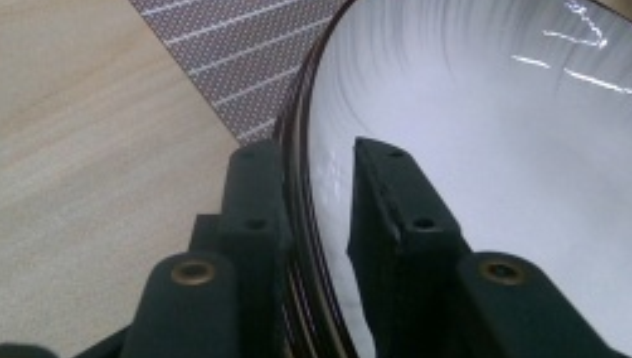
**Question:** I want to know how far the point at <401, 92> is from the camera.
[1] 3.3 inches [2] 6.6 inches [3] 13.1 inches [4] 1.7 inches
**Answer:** 2

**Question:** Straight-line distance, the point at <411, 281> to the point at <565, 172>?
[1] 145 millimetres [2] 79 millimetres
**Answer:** 1

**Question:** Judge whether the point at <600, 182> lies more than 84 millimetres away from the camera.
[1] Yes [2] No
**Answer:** 1

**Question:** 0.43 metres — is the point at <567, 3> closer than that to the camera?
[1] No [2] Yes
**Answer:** 2

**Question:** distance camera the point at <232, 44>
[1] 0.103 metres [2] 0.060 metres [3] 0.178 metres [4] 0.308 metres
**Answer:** 3

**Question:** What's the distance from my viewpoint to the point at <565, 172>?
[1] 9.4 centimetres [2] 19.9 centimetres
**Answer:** 2

